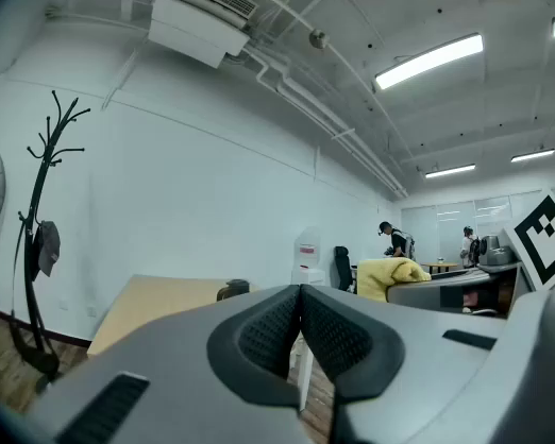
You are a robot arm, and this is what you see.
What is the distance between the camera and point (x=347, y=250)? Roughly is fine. It's about 10 feet away.
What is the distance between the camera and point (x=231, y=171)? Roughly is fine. It's about 6 feet away.
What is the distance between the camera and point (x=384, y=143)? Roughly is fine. It's about 12 feet away.
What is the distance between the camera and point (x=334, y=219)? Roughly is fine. It's about 10 feet away.
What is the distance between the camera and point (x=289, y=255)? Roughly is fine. It's about 8 feet away.
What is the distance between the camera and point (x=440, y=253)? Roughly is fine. It's about 13 feet away.
